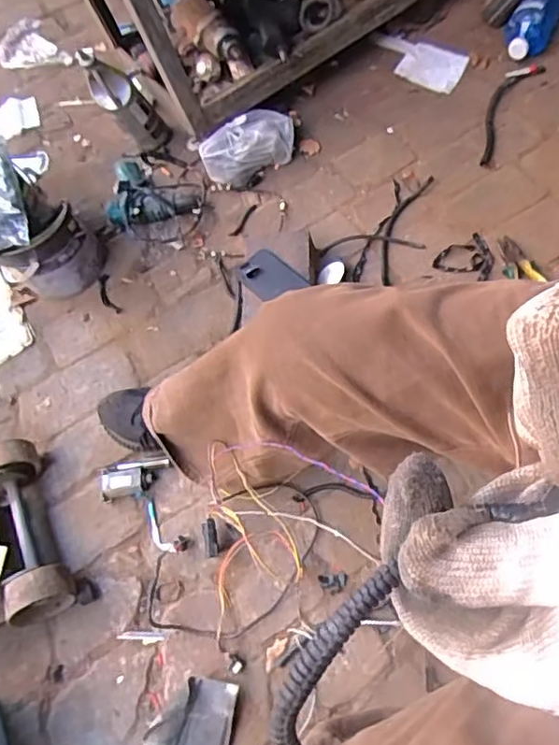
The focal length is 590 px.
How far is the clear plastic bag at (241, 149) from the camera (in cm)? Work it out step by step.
Endpoints: (206, 173), (294, 121)
Physical size ≈ 19.6 cm
Size in the image = √((294 − 206)² + (173 − 121)²) = 102 px
Depth = focal length × physical size ÷ size in the image = 590 × 19.6 ÷ 102 = 113.4 cm
